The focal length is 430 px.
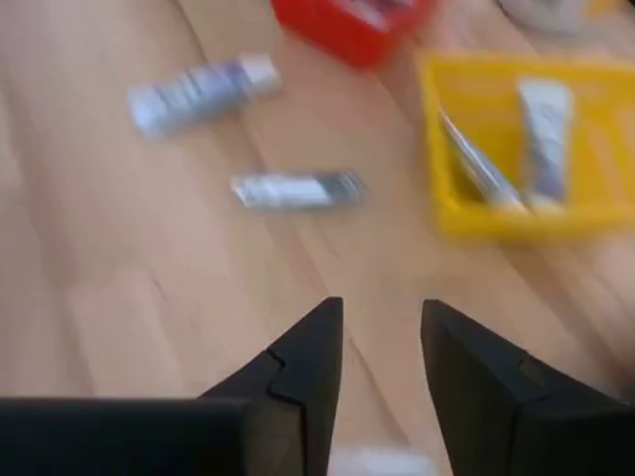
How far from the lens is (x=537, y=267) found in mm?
265

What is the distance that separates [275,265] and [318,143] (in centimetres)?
9.5

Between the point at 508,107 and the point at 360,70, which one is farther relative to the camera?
the point at 360,70

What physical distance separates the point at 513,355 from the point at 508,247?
0.219 meters

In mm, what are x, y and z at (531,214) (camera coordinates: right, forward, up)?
(113, 217, 12)

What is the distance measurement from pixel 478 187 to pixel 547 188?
1.67 inches

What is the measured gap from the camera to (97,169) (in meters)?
0.287

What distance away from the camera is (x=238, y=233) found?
0.270m

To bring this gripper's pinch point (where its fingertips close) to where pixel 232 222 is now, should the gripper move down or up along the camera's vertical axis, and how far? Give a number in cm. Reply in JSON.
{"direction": "up", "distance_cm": 2.8}

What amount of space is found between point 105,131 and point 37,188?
5.5cm

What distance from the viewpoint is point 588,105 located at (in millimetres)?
286

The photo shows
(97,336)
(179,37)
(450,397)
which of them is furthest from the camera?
(179,37)

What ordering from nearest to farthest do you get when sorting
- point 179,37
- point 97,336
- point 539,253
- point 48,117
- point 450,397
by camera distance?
point 450,397
point 97,336
point 539,253
point 48,117
point 179,37

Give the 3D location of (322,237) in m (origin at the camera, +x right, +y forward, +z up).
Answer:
(0.003, 0.270, 0.000)

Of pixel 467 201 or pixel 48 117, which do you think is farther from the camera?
pixel 48 117

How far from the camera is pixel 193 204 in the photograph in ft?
0.912

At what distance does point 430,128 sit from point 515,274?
0.107m

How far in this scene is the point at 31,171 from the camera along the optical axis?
28.6cm

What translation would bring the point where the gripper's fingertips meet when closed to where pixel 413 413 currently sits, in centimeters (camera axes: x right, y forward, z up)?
(3.3, 12.0, -7.6)

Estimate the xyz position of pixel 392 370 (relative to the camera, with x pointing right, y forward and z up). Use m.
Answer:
(0.042, 0.237, -0.074)

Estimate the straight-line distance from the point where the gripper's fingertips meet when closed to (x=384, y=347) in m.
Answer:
0.142

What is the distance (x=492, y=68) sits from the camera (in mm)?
262

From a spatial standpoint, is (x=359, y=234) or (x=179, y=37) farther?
(x=179, y=37)

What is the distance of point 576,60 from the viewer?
1.132ft

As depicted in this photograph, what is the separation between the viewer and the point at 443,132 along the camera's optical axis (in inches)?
10.44

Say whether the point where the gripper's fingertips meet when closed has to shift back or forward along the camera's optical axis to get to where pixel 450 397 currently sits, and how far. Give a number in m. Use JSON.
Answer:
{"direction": "back", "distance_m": 0.025}

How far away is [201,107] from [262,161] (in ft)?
0.185
